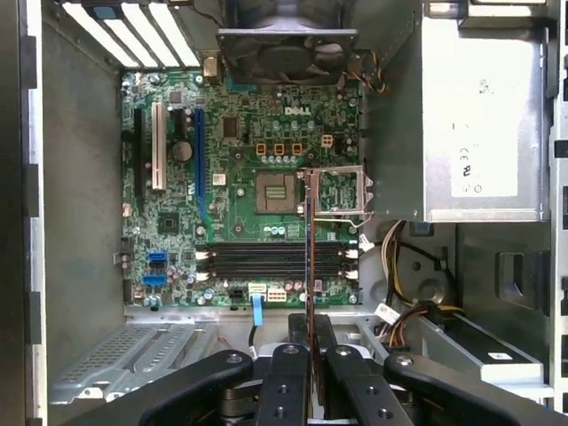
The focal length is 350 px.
what is distance of the spot at (388, 375) to the camera
Answer in mm. Roughly is fine. Answer in JSON. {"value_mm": 104}
Depth of the spot at (180, 58) from the viewer? Answer in mm. Roughly is fine. Answer in JSON. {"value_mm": 334}
What is the depth value of the spot at (208, 62)? Answer in mm. Roughly is fine. Answer in JSON. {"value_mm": 333}
Looking from the camera, how much further away is the spot at (344, 153) than the spot at (535, 26)? Answer in mm. Roughly is fine. Answer in JSON. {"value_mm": 144}
Let me know the depth of the spot at (252, 353). Answer in mm. Roughly is fine. Answer in JSON. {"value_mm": 371}
Distance, the spot at (535, 26) to the spot at (208, 62)? Answer in mm. Roughly is fine. Answer in JSON. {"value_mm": 259}
how far away is the spot at (445, 290) from the camera in this shot
Answer in mm. Roughly is fine. Answer in JSON. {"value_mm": 376}
